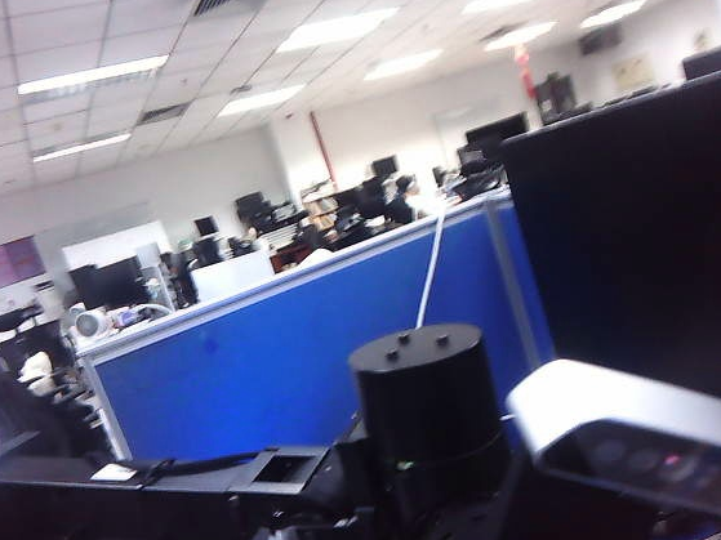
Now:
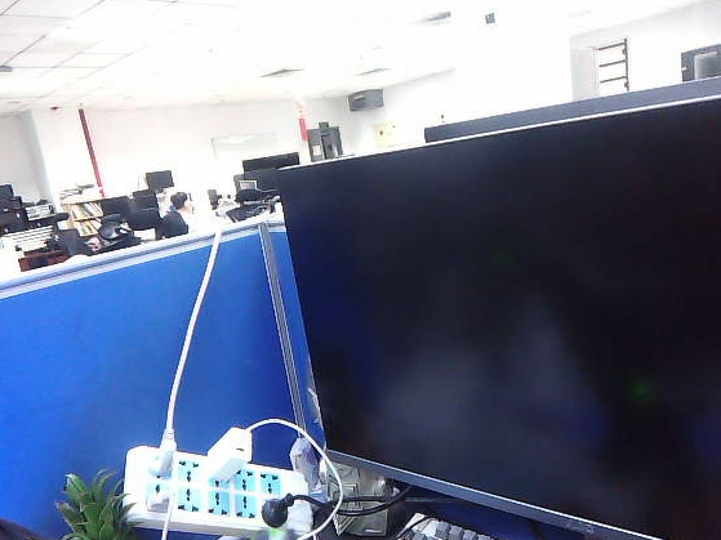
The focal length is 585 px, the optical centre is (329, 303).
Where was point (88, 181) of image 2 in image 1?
[323, 178]
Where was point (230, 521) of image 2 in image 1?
hidden
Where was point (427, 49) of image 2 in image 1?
out of view
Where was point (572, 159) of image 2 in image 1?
out of view
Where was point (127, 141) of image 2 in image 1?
[353, 134]
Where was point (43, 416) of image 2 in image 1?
[294, 407]
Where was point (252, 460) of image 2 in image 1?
hidden
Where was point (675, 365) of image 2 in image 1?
out of view
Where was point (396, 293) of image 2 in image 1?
[657, 266]
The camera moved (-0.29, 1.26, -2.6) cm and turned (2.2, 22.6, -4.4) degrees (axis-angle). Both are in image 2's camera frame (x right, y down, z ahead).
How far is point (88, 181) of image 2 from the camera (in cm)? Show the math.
In image 1: (323, 178)
Lens distortion: small
With the camera's turn undone = (323, 178) rotated by (-2.2, -22.6, 4.4) degrees = (90, 183)
Parallax in x = 90 - 88 = 2 px, too small to triangulate
Depth ≈ 619.7 cm
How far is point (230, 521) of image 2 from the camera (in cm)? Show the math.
In image 1: hidden, so can't triangulate
Depth ≈ 75.0 cm
